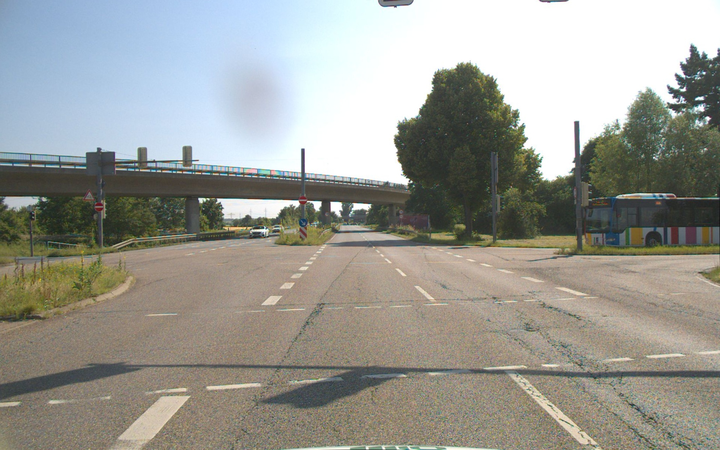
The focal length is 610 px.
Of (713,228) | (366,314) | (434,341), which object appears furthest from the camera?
(713,228)

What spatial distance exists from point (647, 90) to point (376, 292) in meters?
41.5

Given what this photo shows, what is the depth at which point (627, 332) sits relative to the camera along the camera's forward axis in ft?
28.3

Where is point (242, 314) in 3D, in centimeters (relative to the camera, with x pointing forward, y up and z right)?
(1030, -150, -210)

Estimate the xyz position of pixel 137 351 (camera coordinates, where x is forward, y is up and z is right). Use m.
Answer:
(7.21, -1.47, -2.71)

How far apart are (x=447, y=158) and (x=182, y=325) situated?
4382cm

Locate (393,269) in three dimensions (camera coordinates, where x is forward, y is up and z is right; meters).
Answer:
(20.29, -1.55, 0.95)

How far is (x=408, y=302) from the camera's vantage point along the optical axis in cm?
1176

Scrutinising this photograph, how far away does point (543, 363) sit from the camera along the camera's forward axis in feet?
22.0

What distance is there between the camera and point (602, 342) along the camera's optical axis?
25.6 feet

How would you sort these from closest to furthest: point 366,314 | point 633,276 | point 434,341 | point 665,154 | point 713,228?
point 434,341
point 366,314
point 633,276
point 713,228
point 665,154

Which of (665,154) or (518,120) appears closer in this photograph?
(665,154)

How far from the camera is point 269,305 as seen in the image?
1126 centimetres

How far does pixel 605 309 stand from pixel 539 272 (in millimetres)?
8096

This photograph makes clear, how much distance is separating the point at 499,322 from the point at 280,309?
383 centimetres

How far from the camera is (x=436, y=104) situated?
172ft

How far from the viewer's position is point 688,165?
47.1 meters

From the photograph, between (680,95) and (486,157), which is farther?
(680,95)

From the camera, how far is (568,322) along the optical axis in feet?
31.2

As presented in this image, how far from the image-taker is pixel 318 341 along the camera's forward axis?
26.0 feet

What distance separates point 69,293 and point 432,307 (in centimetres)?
659

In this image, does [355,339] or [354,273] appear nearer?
[355,339]

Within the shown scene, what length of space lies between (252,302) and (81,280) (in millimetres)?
3433
